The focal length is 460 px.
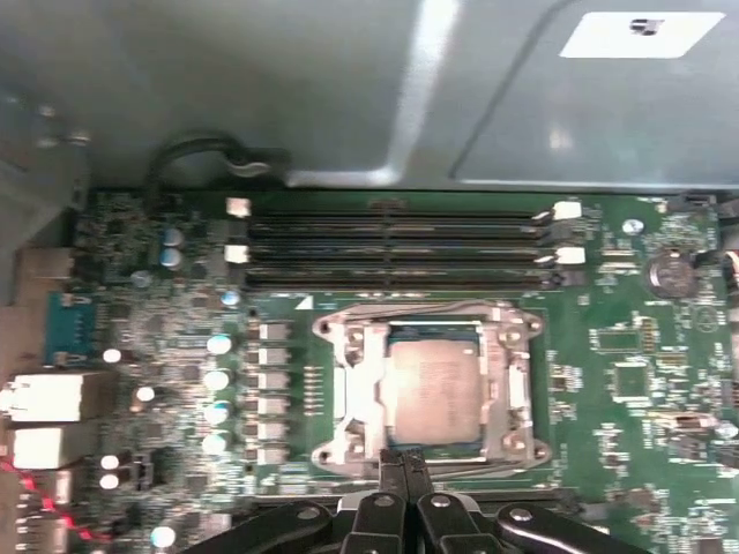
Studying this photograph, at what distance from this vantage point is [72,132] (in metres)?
0.154

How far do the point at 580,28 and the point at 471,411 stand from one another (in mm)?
144

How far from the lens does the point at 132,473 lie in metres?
0.180

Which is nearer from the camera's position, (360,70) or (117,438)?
(360,70)

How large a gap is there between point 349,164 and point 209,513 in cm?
16.0

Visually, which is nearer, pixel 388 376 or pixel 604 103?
pixel 604 103

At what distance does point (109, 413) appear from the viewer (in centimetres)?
19.3

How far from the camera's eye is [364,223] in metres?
0.208

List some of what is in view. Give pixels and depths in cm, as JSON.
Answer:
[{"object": "cpu cover", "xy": [359, 394], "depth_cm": 19.4}, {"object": "green motherboard", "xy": [624, 382], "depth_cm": 20.7}]

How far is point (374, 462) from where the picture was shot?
192mm

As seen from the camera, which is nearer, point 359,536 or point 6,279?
point 359,536

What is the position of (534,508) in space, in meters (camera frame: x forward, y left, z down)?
(0.104, -0.038, 0.052)

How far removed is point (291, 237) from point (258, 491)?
0.110 meters

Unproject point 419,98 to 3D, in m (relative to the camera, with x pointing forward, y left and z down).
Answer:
(0.142, -0.016, -0.058)

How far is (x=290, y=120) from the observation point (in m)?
0.162

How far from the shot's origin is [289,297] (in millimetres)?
205

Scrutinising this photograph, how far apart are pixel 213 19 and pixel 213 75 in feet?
0.079

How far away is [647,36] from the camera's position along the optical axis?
0.112 m
